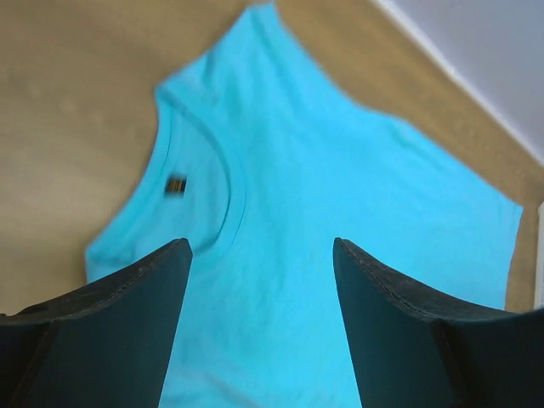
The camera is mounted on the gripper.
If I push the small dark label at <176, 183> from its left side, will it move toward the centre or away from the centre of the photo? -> Toward the centre.
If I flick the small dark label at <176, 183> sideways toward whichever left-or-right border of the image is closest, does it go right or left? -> Left.
